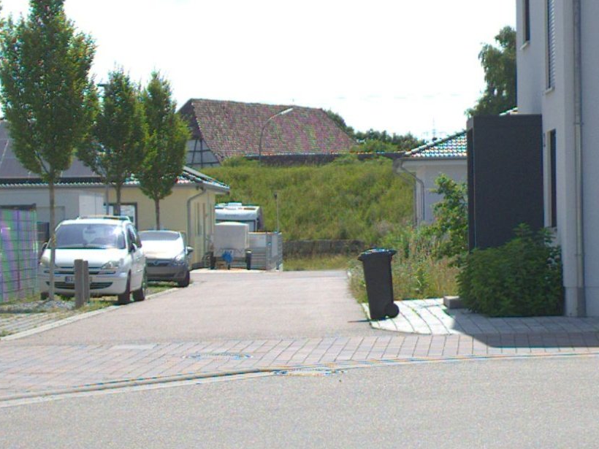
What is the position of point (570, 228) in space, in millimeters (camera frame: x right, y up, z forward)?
(3658, -60, 33679)

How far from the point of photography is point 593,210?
32816mm

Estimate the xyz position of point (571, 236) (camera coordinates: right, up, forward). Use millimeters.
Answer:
(3667, -170, 33661)

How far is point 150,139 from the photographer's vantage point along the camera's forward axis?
206 ft

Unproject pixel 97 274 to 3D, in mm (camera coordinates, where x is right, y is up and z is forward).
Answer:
(-4027, -1001, 49915)

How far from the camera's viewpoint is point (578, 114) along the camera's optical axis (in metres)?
34.1

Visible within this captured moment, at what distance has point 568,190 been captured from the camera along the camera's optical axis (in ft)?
118

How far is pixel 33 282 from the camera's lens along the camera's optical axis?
163 feet

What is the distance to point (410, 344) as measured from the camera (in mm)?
28257

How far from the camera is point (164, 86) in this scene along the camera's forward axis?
3024 inches

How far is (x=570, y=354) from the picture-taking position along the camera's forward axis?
2689cm

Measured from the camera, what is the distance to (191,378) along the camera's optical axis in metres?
23.9
